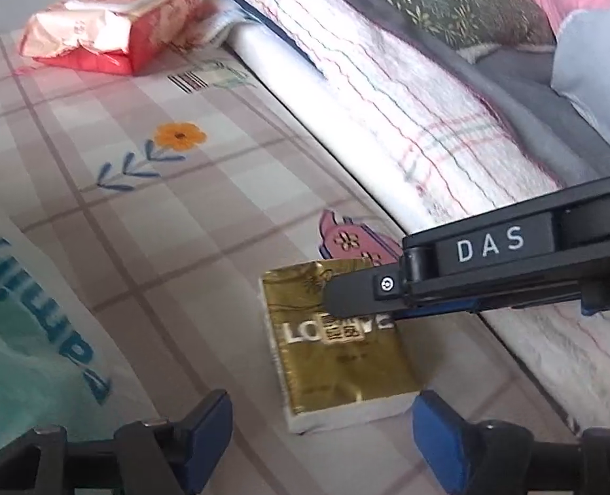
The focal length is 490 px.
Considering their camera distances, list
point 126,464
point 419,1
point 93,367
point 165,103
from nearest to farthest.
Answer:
point 126,464 → point 93,367 → point 165,103 → point 419,1

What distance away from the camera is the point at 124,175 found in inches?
11.19

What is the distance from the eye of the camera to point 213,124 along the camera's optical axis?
341 mm

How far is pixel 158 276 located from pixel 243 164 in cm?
10.8

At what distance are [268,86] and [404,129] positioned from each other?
15.3cm

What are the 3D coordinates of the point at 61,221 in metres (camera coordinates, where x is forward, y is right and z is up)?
(0.245, -0.132, 0.016)

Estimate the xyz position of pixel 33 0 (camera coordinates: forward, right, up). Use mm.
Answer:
(1456, -1000, 932)

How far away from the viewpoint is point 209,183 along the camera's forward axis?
0.29 m

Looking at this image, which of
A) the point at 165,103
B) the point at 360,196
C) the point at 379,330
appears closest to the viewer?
the point at 379,330

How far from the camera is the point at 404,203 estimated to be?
10.74 inches

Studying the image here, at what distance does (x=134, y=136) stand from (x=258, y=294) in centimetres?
15.6

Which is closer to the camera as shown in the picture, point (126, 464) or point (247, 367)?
point (126, 464)

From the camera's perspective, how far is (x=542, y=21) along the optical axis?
0.68 metres

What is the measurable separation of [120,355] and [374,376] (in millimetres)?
105

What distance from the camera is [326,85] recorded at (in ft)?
1.09

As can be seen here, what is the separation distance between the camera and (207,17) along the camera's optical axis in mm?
466

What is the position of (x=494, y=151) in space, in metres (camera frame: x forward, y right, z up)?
(0.275, 0.112, 0.059)

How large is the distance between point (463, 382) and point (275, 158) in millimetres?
187

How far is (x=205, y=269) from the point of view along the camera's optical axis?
9.63 inches

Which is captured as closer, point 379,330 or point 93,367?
point 93,367

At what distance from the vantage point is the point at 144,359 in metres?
0.20

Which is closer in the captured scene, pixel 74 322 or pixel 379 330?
pixel 74 322

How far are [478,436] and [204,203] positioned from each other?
0.22 meters
